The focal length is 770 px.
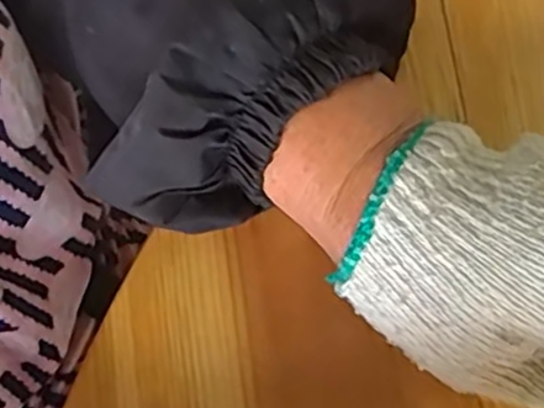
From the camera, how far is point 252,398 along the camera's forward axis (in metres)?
0.29

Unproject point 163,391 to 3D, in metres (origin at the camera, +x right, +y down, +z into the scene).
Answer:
(-0.042, 0.073, 0.297)

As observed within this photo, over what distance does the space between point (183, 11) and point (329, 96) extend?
0.06 m

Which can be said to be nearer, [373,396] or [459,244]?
[459,244]

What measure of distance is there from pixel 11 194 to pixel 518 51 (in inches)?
8.48

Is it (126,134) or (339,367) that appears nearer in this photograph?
(126,134)

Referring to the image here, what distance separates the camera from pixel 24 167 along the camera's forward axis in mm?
305

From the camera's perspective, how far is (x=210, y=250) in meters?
0.31

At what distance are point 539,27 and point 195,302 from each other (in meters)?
0.19

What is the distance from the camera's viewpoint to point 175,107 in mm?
250

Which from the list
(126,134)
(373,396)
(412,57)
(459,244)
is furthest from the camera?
(412,57)

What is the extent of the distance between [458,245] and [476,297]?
0.02 metres

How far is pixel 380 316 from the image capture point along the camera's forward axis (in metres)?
0.25

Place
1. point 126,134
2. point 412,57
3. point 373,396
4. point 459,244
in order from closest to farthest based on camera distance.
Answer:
point 459,244 < point 126,134 < point 373,396 < point 412,57

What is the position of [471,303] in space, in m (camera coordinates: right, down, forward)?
(0.061, 0.031, 0.232)

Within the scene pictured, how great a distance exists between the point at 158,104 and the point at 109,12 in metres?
0.06

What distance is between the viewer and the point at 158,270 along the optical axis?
311 mm

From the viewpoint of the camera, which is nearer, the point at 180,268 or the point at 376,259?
the point at 376,259

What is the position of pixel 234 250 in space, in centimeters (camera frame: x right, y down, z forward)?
(-1.5, 1.9, 31.0)

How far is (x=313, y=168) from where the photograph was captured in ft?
0.86

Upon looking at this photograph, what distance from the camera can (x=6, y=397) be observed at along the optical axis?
1.146 ft

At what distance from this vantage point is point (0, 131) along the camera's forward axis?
286 mm

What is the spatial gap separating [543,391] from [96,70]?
0.20 metres
